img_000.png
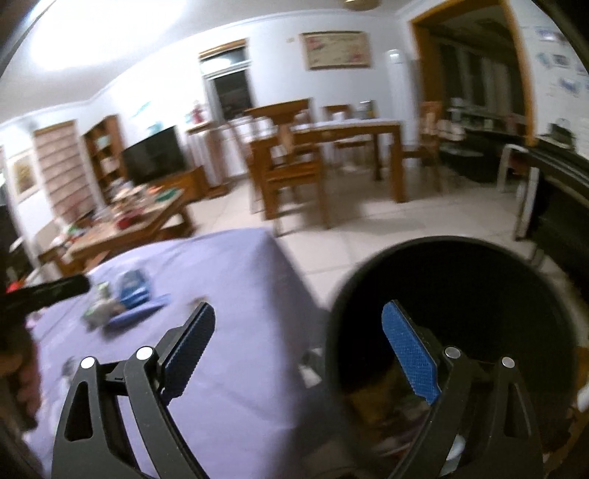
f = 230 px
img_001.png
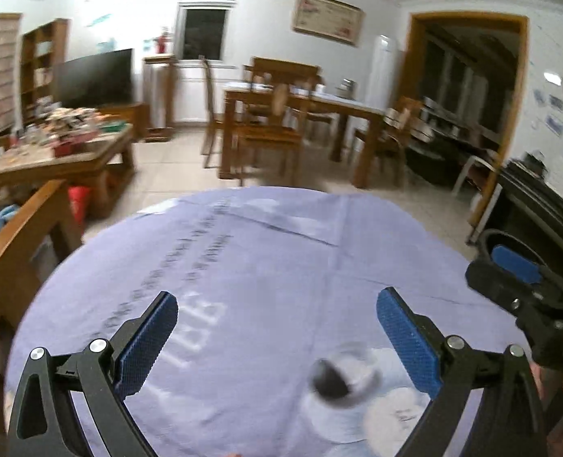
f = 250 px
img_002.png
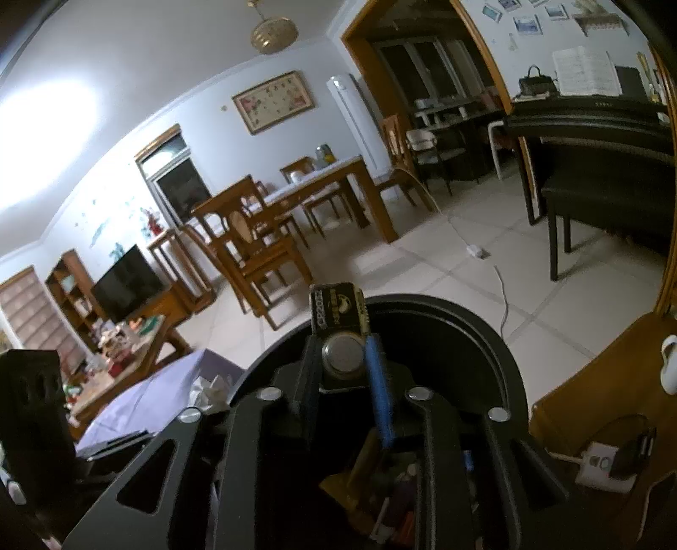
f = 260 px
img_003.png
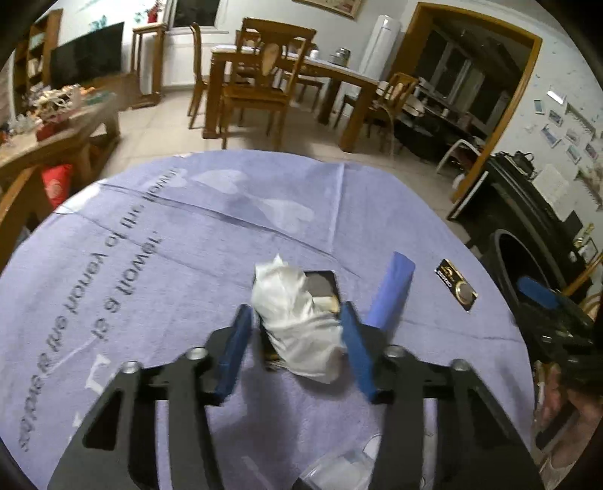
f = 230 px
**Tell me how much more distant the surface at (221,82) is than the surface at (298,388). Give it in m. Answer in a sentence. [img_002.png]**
The depth gap between the surface at (298,388) and the farther surface at (221,82) is 2.38 m.

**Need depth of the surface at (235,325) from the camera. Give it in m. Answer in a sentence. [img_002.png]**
From where the picture was taken, the surface at (235,325) is about 2.18 m away.

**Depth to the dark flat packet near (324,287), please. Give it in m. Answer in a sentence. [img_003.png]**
From the lens, the dark flat packet near (324,287) is about 0.16 m away.

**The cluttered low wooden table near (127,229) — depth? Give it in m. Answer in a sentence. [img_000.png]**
As far as I can tell, the cluttered low wooden table near (127,229) is 1.43 m from the camera.

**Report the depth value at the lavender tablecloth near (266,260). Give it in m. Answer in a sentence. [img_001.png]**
The lavender tablecloth near (266,260) has a depth from the camera of 0.27 m.

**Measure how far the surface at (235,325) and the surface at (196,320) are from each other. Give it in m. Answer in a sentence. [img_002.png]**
The direct distance between the surface at (235,325) and the surface at (196,320) works out to 0.97 m.

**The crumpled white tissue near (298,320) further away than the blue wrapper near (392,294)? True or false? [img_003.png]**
false

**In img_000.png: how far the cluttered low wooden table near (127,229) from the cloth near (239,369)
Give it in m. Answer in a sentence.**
The distance of the cluttered low wooden table near (127,229) from the cloth near (239,369) is about 1.82 m.

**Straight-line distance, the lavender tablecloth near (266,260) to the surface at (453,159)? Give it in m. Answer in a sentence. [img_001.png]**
The Euclidean distance from the lavender tablecloth near (266,260) to the surface at (453,159) measures 3.50 m.

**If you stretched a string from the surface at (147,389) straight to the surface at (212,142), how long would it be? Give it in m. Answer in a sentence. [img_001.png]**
A string stretched from the surface at (147,389) to the surface at (212,142) would measure 2.34 m.

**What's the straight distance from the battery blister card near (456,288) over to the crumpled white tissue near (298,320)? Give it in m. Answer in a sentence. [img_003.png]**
Measured point to point, the battery blister card near (456,288) and the crumpled white tissue near (298,320) are 0.18 m apart.

